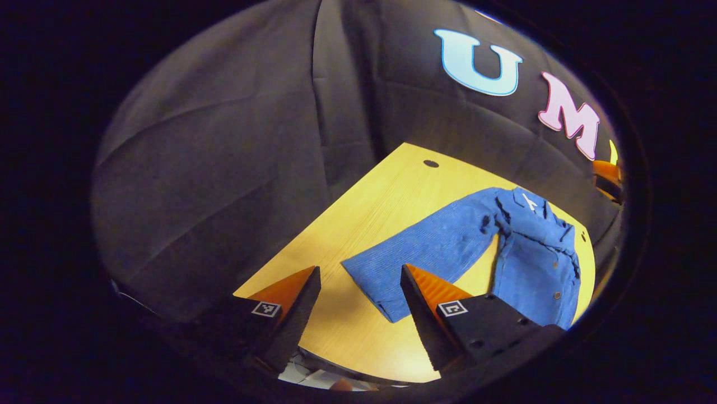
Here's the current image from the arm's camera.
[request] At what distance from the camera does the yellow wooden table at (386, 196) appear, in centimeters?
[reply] The yellow wooden table at (386, 196) sits about 41.1 centimeters away.
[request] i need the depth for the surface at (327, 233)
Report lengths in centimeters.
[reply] 31.7 centimeters, roughly.
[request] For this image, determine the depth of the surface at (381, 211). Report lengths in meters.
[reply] The surface at (381, 211) sits about 0.368 meters away.
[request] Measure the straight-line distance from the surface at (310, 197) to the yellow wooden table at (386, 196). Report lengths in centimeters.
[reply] Estimated: 48.4 centimeters.
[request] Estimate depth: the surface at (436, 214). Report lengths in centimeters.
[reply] It's 35.3 centimeters away.
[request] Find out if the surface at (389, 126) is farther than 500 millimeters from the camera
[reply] yep
